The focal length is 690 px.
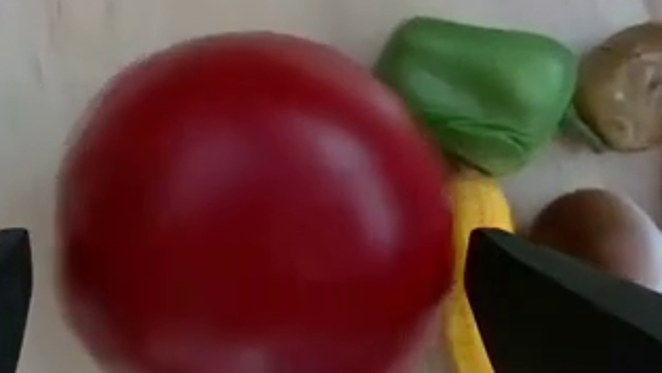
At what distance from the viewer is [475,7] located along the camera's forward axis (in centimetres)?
16.3

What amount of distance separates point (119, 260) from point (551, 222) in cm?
9.6

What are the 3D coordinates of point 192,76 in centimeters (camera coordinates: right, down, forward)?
(-2.0, -1.6, 9.8)

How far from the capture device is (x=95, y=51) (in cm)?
14.6

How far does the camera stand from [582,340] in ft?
0.301

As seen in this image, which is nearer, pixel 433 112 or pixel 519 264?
pixel 519 264

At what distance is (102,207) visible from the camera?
0.314ft

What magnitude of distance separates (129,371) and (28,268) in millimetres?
22

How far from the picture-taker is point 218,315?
0.094 m

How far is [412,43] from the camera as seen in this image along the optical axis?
0.143 meters

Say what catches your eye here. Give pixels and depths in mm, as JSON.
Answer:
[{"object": "big red tomato", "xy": [247, 230], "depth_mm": 94}, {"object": "mushroom", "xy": [604, 230], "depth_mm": 147}, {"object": "green pepper", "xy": [481, 87], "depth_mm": 138}]

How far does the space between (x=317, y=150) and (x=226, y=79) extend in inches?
0.66

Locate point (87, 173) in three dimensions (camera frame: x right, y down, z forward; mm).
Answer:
(-36, -2, 98)

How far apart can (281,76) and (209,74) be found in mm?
10

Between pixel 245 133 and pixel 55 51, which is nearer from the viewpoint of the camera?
pixel 245 133

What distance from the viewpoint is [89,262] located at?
9.7 centimetres

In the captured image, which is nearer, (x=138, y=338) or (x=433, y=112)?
(x=138, y=338)

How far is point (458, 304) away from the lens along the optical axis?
154 mm
